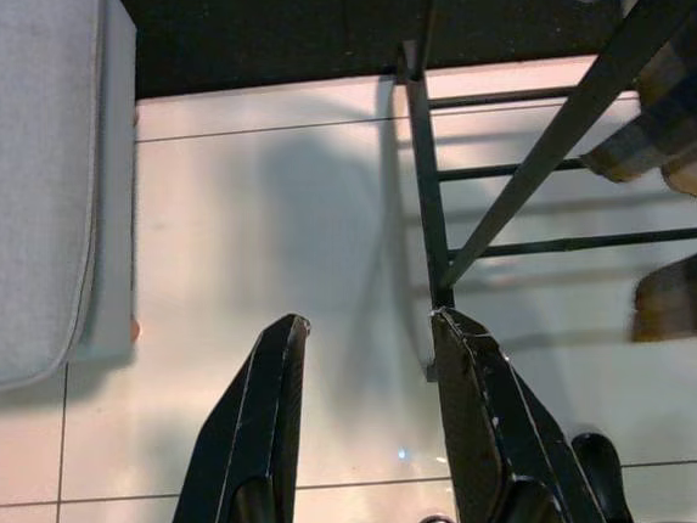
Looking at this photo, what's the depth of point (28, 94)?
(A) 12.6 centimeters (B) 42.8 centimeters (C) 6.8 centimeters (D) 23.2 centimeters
B
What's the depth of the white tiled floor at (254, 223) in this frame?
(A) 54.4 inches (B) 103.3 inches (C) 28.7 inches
C
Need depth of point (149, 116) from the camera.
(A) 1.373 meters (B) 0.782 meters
B
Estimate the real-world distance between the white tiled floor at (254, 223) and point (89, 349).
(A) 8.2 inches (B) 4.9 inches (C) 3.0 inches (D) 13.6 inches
D
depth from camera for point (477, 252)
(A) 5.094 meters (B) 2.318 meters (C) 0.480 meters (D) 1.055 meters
C
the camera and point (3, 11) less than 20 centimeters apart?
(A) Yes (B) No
B
